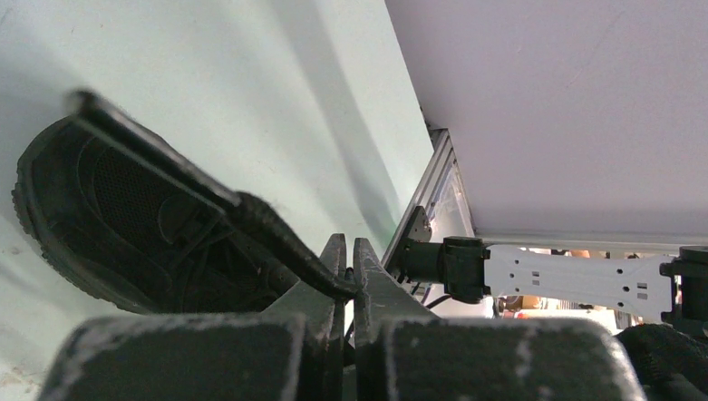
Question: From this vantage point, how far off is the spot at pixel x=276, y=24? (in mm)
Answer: 402 millimeters

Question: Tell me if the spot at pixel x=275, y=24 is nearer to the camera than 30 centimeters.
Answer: No

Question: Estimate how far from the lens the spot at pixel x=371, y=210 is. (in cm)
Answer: 55.5 centimeters

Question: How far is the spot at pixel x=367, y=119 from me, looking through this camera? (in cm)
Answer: 54.9 centimeters

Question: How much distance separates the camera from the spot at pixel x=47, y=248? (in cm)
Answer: 22.4 centimeters

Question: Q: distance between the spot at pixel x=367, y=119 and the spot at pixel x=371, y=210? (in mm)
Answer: 128 millimeters

